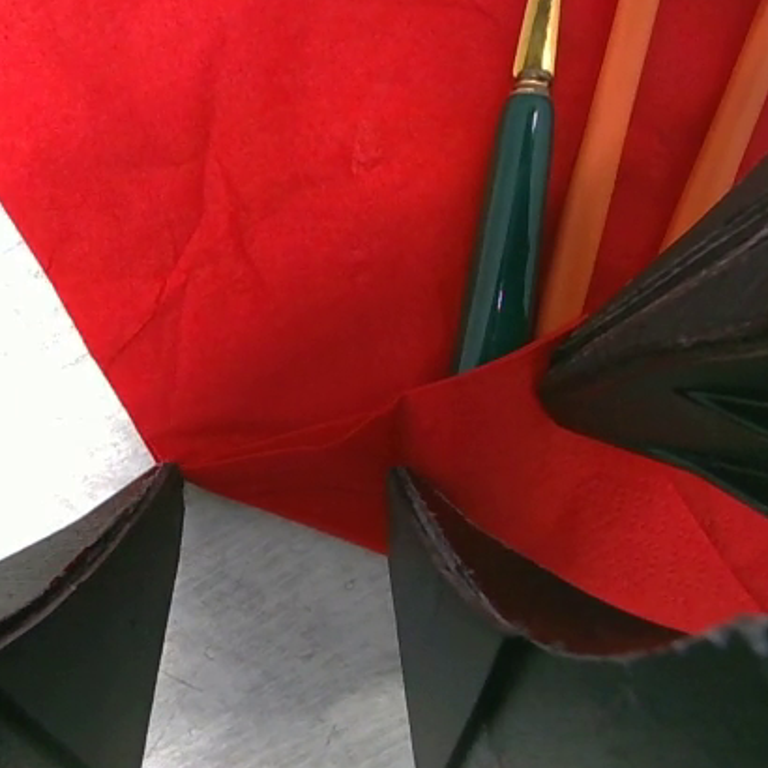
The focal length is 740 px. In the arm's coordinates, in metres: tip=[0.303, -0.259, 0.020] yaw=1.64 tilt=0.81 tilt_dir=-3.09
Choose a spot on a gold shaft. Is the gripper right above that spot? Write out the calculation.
Gold shaft: pixel (542, 21)
Spot straight below the gripper: (286, 477)
Offset right in the picture ≈ 0.048 m
Offset up in the picture ≈ 0.090 m
Picture right, in the arm's axes = (cos(yaw), sin(yaw)) = (cos(1.64), sin(1.64)) = (-0.069, 0.998)
Picture up, in the arm's axes = (-sin(yaw), cos(yaw)) = (-0.998, -0.069)
Move = offset right × picture right + offset up × picture up = 0.048 × (-0.069, 0.998) + 0.090 × (-0.998, -0.069) = (-0.093, 0.042) m
New position = tip + move = (0.303, -0.259) + (-0.093, 0.042) = (0.210, -0.217) m
Distance to move = √((-0.093)² + 0.042²) = 0.102 m
Lined up (within 0.02 m)? 0.102 ≥ 0.02, so no
